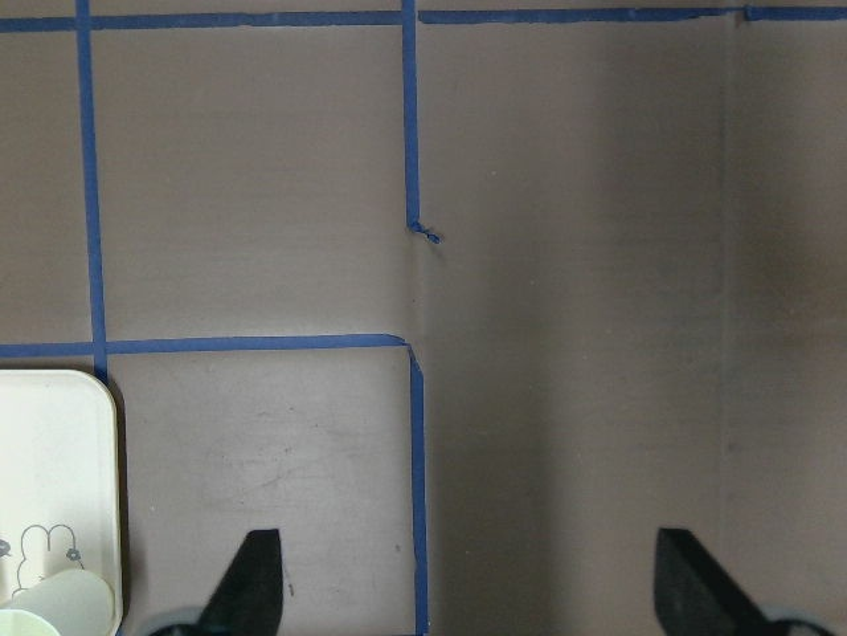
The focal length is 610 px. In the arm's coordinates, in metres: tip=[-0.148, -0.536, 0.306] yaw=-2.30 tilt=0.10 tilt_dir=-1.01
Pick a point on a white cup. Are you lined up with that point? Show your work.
White cup: pixel (74, 602)
Spot straight below the gripper: (435, 389)
Gap right in the image ≈ -0.256 m
Gap up in the image ≈ -0.136 m
Image right, in the arm's axes = (cos(yaw), sin(yaw)) = (cos(-2.30), sin(-2.30)) = (-0.666, -0.746)
Image up, in the arm's axes = (-sin(yaw), cos(yaw)) = (0.746, -0.666)
Move = gap right × image right + gap up × image up = -0.256 × (-0.666, -0.746) + (-0.136) × (0.746, -0.666) = (0.069, 0.282) m
Goal = tip + move = (-0.148, -0.536) + (0.069, 0.282) = (-0.079, -0.254) m
Length of the move = √(0.069² + 0.282²) = 0.290 m
Lined up (within 0.02 m)? 0.290 ≥ 0.02, so no
